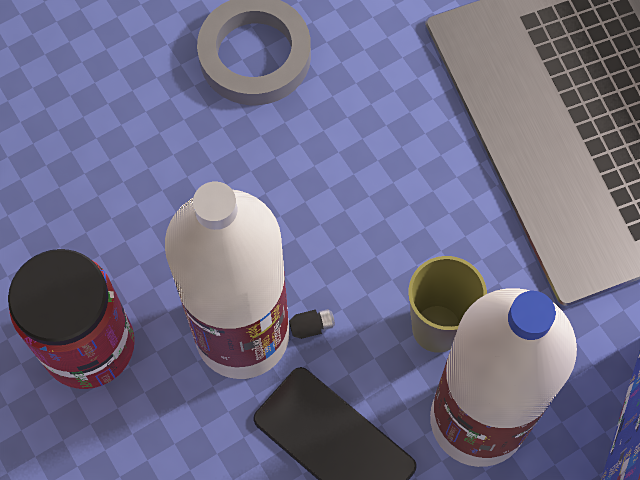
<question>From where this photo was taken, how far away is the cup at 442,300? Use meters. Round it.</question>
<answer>about 1.13 m</answer>
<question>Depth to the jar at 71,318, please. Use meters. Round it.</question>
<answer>about 0.99 m</answer>
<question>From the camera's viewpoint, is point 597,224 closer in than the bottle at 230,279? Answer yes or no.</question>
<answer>no</answer>
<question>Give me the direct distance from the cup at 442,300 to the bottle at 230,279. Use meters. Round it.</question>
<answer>about 0.30 m</answer>
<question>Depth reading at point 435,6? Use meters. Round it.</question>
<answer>about 1.27 m</answer>
